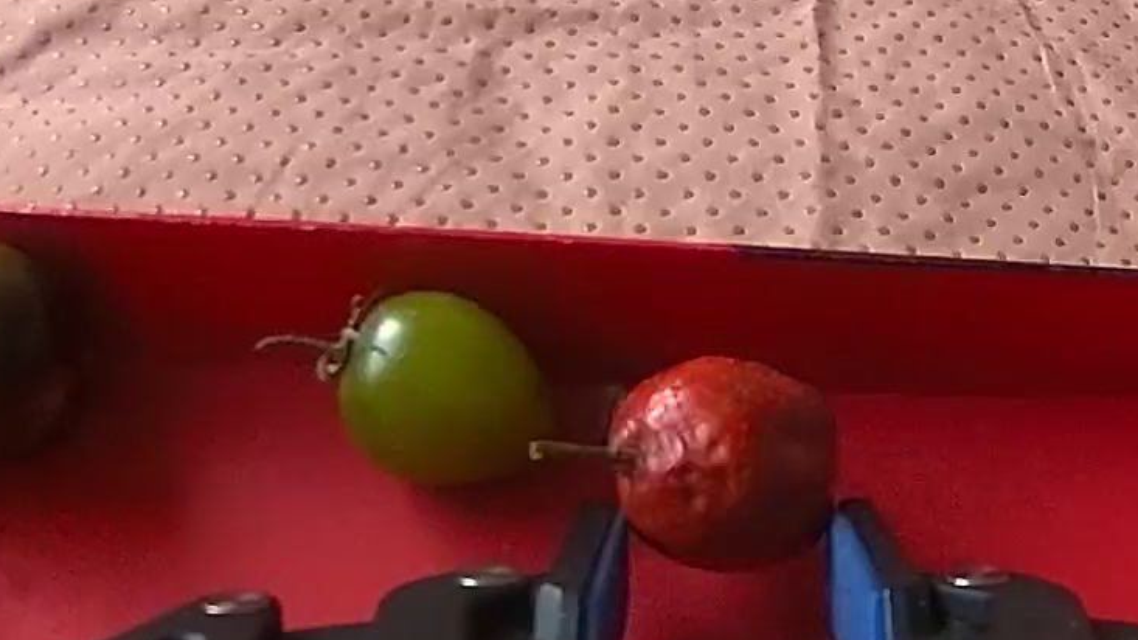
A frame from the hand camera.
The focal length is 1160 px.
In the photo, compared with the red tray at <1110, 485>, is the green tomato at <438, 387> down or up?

up

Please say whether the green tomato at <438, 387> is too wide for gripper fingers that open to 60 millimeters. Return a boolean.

false

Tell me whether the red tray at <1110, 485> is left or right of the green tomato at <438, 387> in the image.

right

